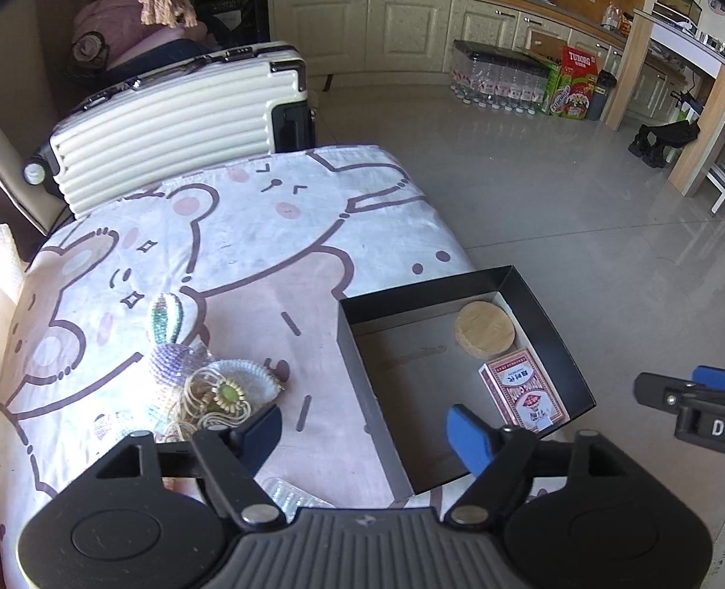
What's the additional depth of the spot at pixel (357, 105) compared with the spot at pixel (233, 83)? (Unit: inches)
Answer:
27.0 inches
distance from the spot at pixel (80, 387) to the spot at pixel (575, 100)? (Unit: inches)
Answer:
74.2 inches
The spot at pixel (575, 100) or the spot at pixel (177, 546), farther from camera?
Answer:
The spot at pixel (575, 100)
